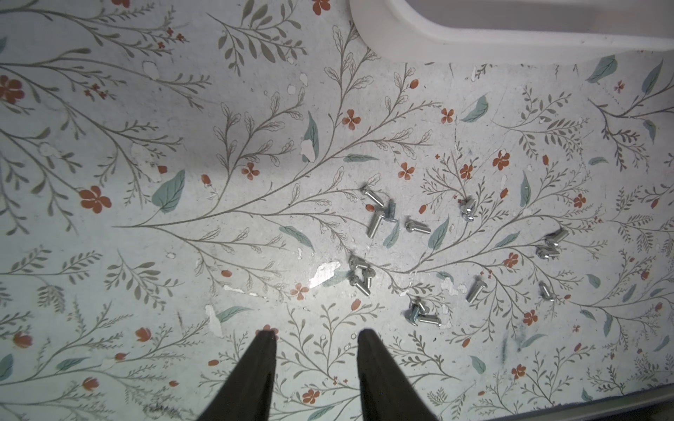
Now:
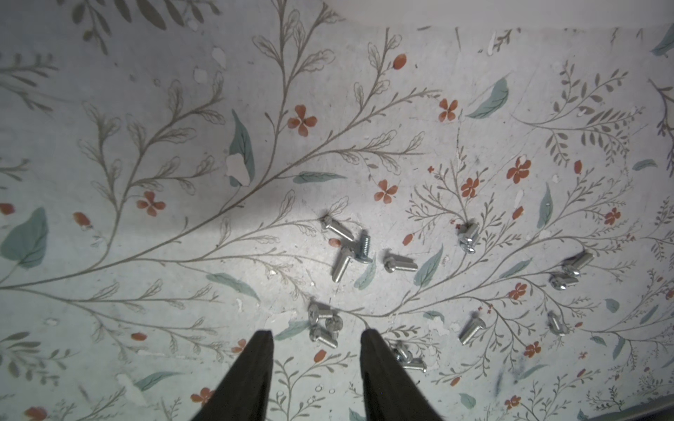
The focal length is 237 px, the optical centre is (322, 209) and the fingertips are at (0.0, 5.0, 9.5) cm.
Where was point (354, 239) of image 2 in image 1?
[384, 206]
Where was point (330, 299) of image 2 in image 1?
[365, 254]
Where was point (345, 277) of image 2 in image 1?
[377, 236]
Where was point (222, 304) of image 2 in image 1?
[288, 251]
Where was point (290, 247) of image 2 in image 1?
[338, 209]
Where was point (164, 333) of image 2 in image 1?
[244, 272]
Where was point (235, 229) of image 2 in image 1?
[302, 193]
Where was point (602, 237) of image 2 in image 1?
[574, 218]
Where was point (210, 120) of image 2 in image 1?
[294, 117]
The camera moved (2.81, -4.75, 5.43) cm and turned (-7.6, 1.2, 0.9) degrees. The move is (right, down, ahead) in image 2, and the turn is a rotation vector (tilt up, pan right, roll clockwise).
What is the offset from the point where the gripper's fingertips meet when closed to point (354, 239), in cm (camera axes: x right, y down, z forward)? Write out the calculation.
Match in image 1: (384, 206)
Lens distortion: small
Without the rotation = (384, 206) rotated by (7.6, -1.2, -0.9) degrees = (379, 173)
Disparity in y = 173 - 239 = -66 px
Pixels from centre = 173 - 209 = -36 px
Depth = (focal length * move down - pixels from centre * move ahead) / disparity = (237 * (-4.75) - (-36) * 5.43) / (-66) = (-1125.75 - (-195.48)) / (-66) = -930.27 / (-66) = 14.1 cm
Right of the camera = (x - centre x) * depth / focal length = (354 - 322) * 14.1 / 237 = 1.9 cm
Down from the camera = (y - centre y) * depth / focal length = (239 - 209) * 14.1 / 237 = 1.8 cm
Offset = (right, down, depth) - fingertips = (1.9, 1.8, 14.1) - (0.0, 5.0, 9.5) = (1.9, -3.2, 4.6) cm
Between the fingers? no
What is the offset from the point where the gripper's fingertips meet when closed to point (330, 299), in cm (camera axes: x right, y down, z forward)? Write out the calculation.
Match in image 1: (365, 254)
Lens distortion: small
Without the rotation = (365, 254) rotated by (7.6, -1.2, -0.9) degrees = (360, 221)
Disparity in y = 221 - 299 = -78 px
Pixels from centre = 221 - 209 = 12 px
Depth = (focal length * move down - pixels from centre * move ahead) / disparity = (237 * (-4.75) - 12 * 5.43) / (-78) = (-1125.75 - 65.16) / (-78) = -1190.91 / (-78) = 15.3 cm
Right of the camera ~ 0.5 cm
Down from the camera ~ 5.5 cm
Offset = (right, down, depth) - fingertips = (0.5, 5.5, 15.3) - (0.0, 5.0, 9.5) = (0.5, 0.5, 5.8) cm
Between the fingers? no
